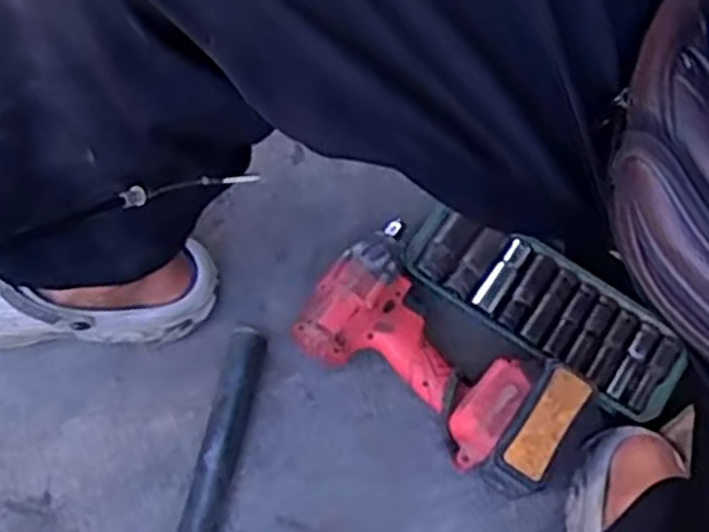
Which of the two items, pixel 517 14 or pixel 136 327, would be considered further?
pixel 136 327

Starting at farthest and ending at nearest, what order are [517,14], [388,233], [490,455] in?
[388,233], [490,455], [517,14]

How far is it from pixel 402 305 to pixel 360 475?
0.156 metres

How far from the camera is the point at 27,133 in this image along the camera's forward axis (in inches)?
19.40

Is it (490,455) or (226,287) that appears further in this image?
(226,287)

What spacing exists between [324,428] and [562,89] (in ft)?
1.442

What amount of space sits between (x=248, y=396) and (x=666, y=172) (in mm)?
485

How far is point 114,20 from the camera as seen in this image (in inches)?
13.99

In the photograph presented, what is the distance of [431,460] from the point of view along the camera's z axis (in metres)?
0.779

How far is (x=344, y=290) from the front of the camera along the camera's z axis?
0.764 m

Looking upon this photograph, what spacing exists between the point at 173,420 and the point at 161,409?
15 millimetres

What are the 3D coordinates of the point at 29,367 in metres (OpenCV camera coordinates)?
(-0.289, 0.091, 0.773)

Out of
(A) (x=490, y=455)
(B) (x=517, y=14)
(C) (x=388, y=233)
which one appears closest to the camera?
(B) (x=517, y=14)

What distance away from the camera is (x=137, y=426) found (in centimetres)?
76.9

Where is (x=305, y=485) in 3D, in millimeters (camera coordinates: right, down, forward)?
(-43, 193, 764)

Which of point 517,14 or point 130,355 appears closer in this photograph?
point 517,14

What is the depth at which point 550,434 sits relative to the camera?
0.720 m

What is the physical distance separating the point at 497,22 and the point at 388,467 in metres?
0.477

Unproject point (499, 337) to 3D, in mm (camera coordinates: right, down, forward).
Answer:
(134, 66, 804)

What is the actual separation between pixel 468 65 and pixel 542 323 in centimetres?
43.6

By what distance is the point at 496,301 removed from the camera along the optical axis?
2.651 feet

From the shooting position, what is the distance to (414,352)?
760mm

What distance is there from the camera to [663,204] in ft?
1.242
